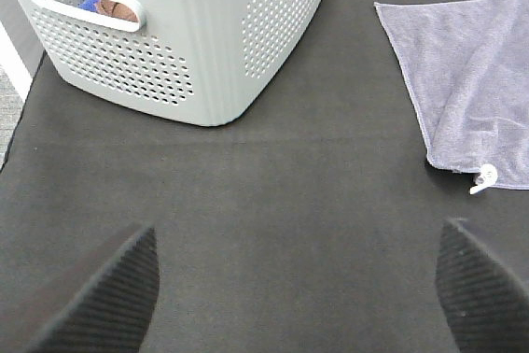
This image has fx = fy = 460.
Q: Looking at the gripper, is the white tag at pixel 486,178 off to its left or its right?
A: Right
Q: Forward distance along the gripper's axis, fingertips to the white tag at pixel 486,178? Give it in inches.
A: 10.4in
